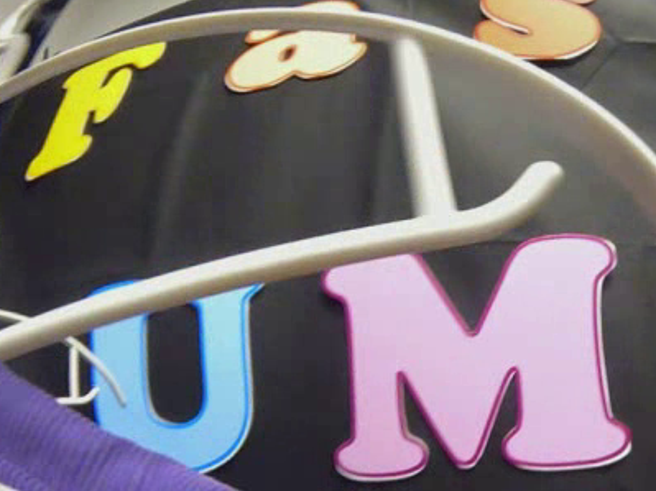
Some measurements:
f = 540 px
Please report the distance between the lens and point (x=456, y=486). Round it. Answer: 51 cm.
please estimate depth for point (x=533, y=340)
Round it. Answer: 54 cm.
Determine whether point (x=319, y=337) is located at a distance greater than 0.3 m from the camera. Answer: Yes.
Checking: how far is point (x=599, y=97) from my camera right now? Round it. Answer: 63 cm.
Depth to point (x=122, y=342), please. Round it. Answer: 74 cm.
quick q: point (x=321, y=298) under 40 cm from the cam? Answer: No.
